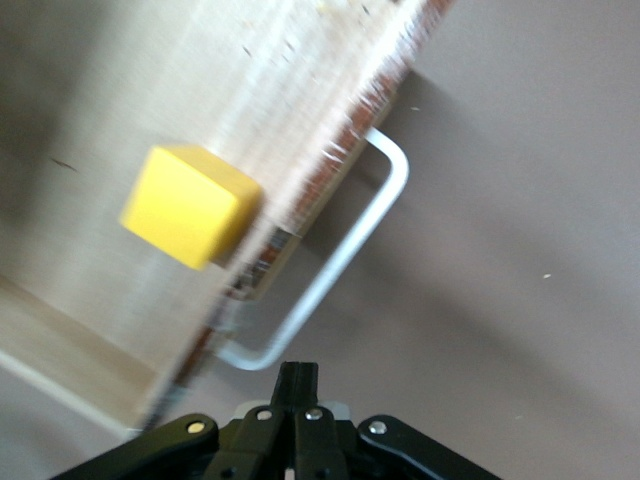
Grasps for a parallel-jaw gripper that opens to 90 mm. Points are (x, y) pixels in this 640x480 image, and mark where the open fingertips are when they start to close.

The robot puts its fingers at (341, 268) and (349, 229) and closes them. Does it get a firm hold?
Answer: No

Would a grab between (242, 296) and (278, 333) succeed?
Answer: No

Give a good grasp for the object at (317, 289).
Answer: [[326, 240], [364, 258]]

